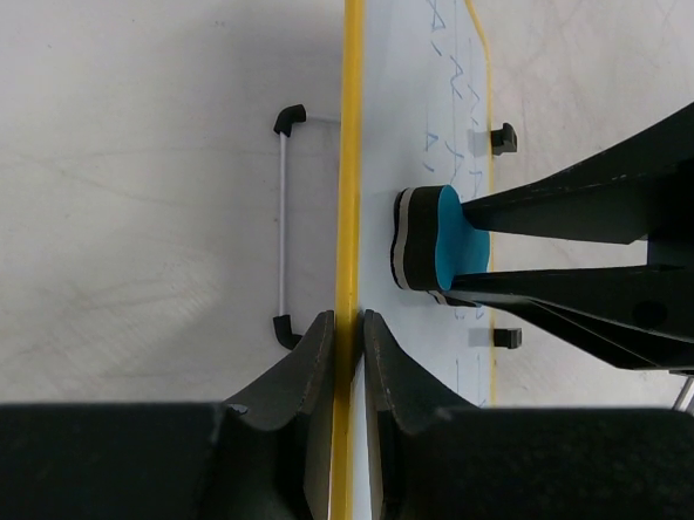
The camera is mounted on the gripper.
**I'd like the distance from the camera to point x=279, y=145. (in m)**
Around 0.30 m.

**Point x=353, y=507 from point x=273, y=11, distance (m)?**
Around 0.30 m.

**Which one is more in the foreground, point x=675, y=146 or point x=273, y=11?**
Point x=675, y=146.

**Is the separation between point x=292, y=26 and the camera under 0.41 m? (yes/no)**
Yes.

